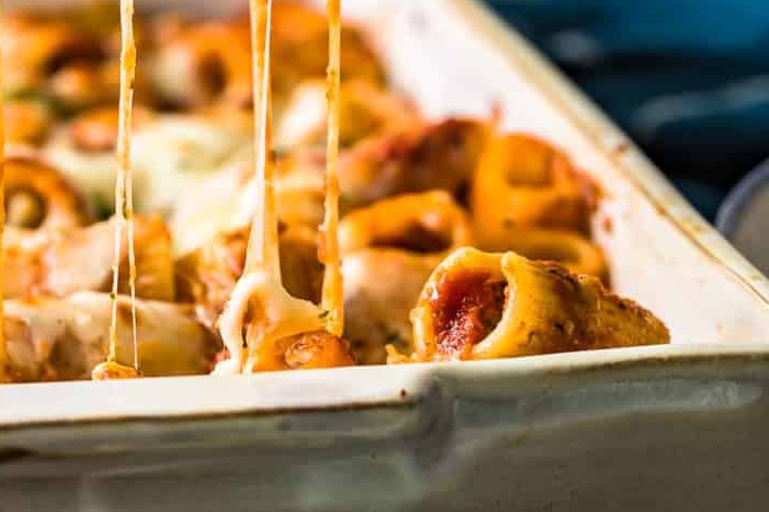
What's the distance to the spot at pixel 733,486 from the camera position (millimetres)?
574 millimetres
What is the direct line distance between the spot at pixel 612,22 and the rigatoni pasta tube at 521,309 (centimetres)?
32 centimetres
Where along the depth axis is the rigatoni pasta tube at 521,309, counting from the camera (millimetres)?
601 millimetres
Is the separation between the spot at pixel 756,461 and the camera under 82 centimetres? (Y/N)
Y
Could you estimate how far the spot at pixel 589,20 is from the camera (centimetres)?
91 centimetres
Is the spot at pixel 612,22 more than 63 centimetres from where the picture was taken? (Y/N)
Y
